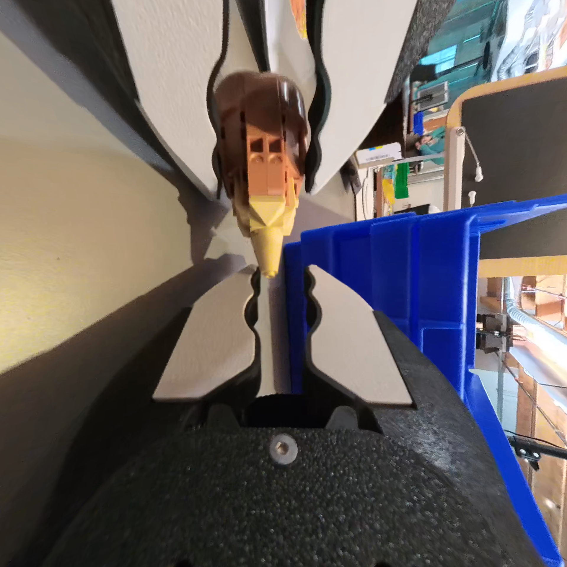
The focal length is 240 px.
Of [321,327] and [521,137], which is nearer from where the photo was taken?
[321,327]

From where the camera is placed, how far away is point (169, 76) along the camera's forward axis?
72 millimetres

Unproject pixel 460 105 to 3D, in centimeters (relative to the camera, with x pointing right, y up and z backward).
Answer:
(31.6, 31.9, -42.5)

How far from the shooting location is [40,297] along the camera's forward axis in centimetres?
7.7

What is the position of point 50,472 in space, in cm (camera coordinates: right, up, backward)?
(-7.8, -6.3, -8.0)

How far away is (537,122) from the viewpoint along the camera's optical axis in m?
0.402

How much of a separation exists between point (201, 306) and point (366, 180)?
47.5 centimetres

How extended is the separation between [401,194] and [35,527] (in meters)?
2.274

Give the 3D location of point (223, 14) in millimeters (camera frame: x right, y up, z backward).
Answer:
(-15, 70, -62)

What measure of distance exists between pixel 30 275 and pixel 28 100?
0.055m

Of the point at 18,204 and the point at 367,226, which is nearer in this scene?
the point at 18,204

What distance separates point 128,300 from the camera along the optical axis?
0.330ft

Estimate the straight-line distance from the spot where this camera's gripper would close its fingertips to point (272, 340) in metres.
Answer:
0.078

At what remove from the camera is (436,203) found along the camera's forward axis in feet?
16.354

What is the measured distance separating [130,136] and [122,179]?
0.019m

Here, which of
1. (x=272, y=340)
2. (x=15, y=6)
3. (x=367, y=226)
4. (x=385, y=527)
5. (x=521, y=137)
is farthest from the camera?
(x=521, y=137)

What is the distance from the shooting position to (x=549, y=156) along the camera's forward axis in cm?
40.7

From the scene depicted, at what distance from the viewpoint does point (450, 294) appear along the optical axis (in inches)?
5.42

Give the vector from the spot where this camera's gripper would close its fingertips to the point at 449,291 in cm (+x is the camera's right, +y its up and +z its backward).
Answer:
(9.7, -1.3, 0.7)

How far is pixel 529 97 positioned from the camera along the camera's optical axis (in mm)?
398

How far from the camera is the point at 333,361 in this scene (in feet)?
0.243

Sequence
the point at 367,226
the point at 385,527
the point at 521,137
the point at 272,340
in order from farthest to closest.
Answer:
the point at 521,137 → the point at 272,340 → the point at 367,226 → the point at 385,527

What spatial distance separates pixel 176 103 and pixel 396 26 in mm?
71

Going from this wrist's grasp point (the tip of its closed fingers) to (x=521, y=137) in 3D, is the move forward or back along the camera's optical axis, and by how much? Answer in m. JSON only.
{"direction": "forward", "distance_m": 0.265}

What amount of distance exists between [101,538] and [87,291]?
0.076 meters

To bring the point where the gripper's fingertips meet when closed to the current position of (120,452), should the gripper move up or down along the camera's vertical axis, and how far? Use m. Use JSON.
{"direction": "down", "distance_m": 0.045}

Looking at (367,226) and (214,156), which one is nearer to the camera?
(214,156)
